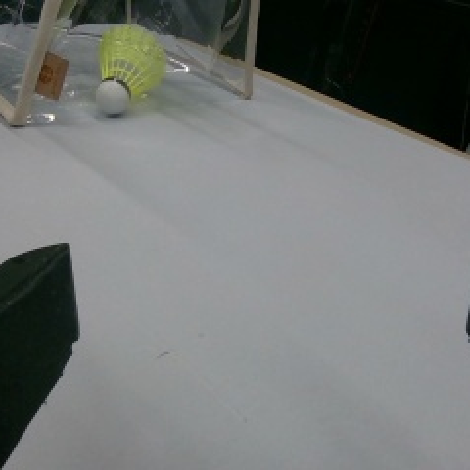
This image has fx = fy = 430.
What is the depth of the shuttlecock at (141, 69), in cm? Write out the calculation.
True size ≈ 6.0 cm
Opposite edges: (99, 68), (164, 71)
Size in pixels = √((164 - 99)² + (71 - 68)²) = 65 px
Depth = focal length × true size / size in pixels = 430 × 6.0 / 65 = 39.7 cm
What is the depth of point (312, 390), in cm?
17.1
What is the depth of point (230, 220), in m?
0.264
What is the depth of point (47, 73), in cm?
31.9
